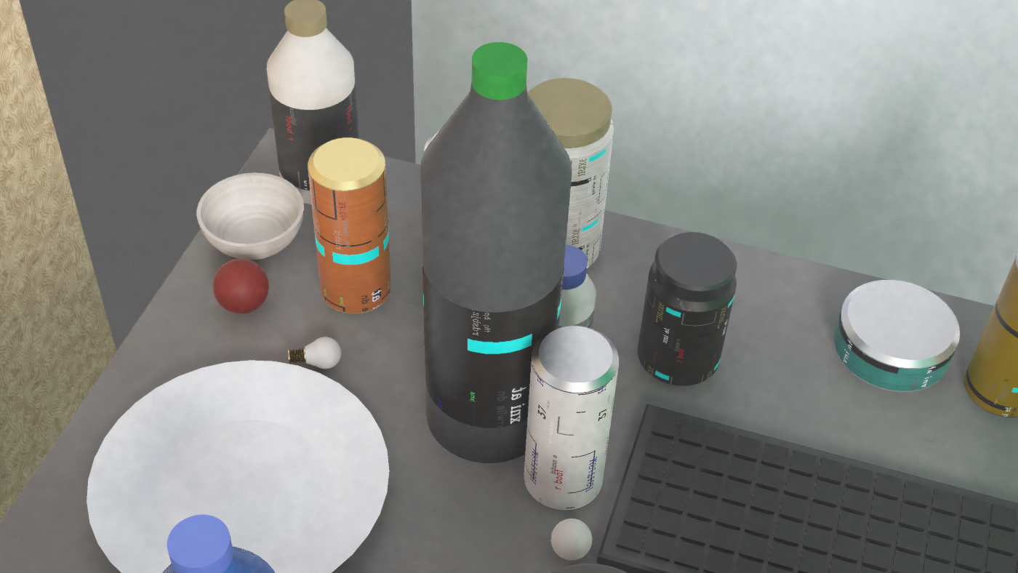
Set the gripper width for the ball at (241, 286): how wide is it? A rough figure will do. About 4 centimeters across.
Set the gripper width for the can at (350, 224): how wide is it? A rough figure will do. About 5 centimeters across.
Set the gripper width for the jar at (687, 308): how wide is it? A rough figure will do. About 6 centimeters across.
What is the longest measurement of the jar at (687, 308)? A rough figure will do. About 11 centimeters.
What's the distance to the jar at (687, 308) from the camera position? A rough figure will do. I'd estimate 93 centimeters.
